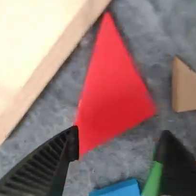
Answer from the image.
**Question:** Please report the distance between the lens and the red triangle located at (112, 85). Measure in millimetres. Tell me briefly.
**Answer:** Estimated at 133 millimeters.

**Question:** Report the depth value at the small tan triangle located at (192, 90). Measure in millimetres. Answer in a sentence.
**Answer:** The camera is 133 millimeters from the small tan triangle located at (192, 90).

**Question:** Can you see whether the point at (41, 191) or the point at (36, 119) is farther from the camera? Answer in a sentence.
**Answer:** The point at (36, 119) is further.

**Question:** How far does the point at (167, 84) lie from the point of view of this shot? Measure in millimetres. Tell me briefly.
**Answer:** 140 millimeters or so.

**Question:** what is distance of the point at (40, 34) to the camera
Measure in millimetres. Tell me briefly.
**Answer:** Maybe 130 millimeters.

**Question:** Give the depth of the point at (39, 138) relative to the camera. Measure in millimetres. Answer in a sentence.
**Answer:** That's 147 millimeters.

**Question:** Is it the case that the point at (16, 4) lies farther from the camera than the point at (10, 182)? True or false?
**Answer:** true

